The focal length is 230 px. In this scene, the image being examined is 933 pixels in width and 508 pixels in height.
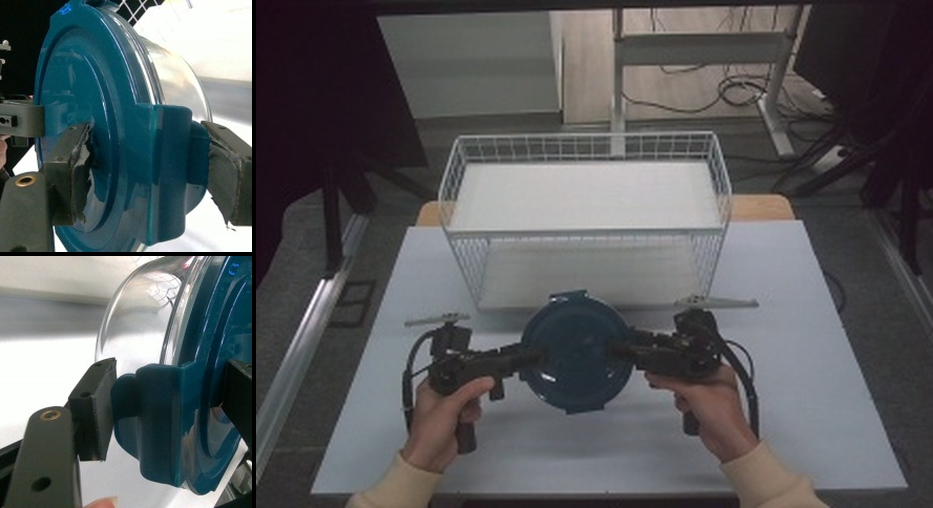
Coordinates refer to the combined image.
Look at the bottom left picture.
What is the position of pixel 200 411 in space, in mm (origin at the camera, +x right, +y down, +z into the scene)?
(33, 13, 99)

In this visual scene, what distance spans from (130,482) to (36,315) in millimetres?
191

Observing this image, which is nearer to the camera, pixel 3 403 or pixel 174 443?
pixel 174 443

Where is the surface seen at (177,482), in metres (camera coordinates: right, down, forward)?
(0.022, 0.042, 0.094)

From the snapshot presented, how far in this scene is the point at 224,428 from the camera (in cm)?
13.5

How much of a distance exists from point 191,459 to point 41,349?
0.599 ft

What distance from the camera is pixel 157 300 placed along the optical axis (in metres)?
0.11

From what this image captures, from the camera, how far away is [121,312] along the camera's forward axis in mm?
135

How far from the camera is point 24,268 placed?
24.3 cm

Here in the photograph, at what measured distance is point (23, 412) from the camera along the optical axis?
0.19m

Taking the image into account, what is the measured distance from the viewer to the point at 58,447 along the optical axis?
2.50 inches

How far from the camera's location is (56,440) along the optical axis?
0.218 feet

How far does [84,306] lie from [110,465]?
0.19m

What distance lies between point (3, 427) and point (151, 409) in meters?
0.14

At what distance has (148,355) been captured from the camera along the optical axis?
105 mm

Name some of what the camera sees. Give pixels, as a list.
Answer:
- dark blue clip-on lid (233, 335)

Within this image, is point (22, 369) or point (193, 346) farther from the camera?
point (22, 369)

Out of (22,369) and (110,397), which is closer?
(110,397)
